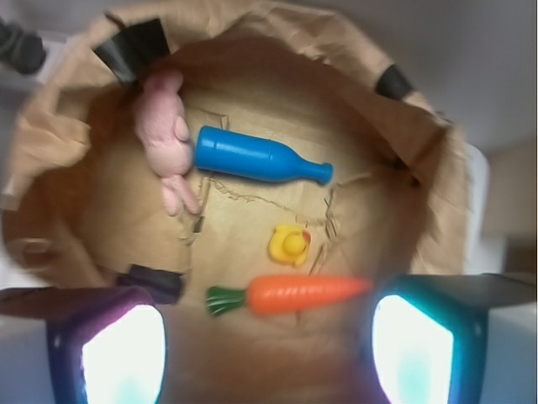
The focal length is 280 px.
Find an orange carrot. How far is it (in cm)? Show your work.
Pixel: (290, 295)
Opposite edges: (207, 297), (367, 291)
Size in the image = sqrt((367 - 207)^2 + (297 - 291)^2) = 160 px
Real size: about 12.8 cm
Depth = focal length * real size / size in the image = 280 * 12.8 / 160 = 22.4 cm
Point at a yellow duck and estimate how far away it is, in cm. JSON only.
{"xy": [290, 245], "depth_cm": 21.2}
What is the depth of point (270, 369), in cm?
21.3
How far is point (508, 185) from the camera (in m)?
0.213
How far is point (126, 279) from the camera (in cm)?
21.9
